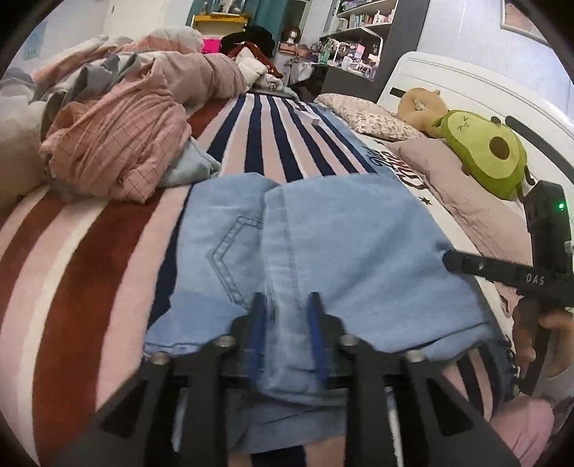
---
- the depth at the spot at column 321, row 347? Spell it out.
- Three inches.
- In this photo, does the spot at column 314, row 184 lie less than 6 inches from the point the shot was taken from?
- Nope.
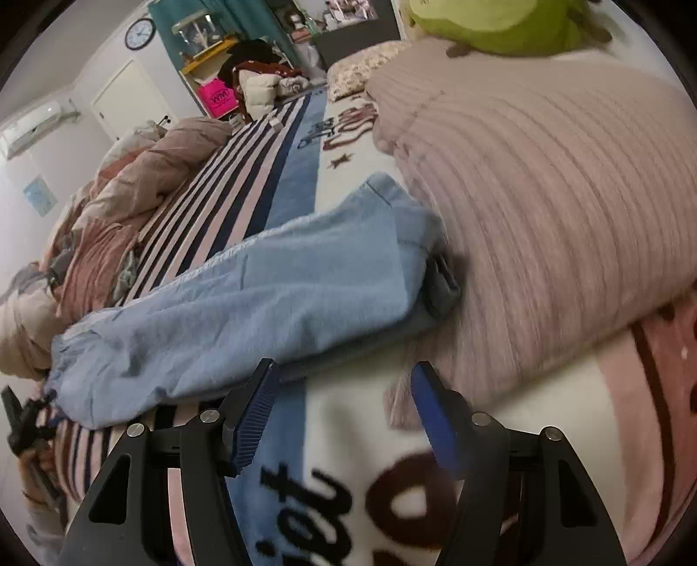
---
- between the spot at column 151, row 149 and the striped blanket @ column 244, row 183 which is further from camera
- The spot at column 151, row 149.
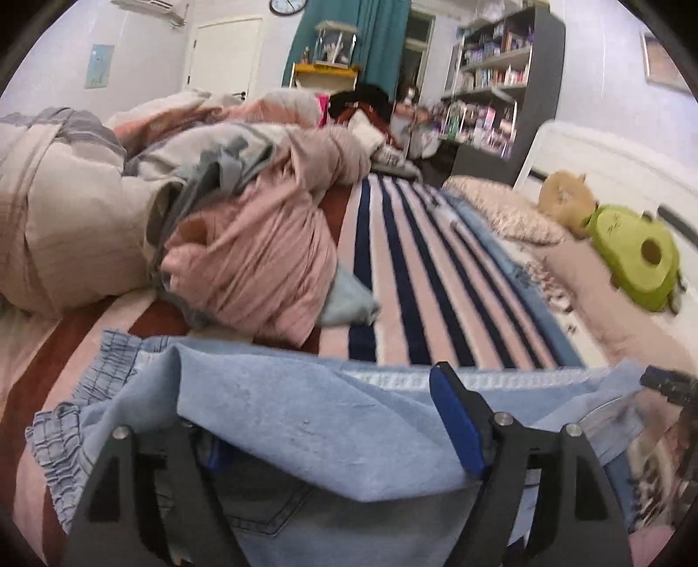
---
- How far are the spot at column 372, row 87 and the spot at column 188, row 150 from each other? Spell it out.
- Seventy-one inches.
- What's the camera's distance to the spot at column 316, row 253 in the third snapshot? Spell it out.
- Thirteen inches.
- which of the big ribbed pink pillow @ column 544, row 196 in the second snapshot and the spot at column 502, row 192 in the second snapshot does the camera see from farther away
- The spot at column 502, row 192 in the second snapshot.
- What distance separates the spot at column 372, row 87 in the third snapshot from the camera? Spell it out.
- Sixty-one inches.
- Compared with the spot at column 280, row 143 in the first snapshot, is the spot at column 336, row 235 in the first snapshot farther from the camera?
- Nope.
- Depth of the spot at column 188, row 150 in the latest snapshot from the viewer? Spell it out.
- Fourteen inches.
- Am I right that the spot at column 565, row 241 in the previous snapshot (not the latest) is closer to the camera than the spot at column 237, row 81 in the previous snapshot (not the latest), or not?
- Yep.
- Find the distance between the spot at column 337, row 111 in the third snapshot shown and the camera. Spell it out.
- Sixty-seven inches.
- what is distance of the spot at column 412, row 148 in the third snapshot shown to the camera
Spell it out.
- Seventy-two inches.
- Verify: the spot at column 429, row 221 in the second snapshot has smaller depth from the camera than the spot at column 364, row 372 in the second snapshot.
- Yep.
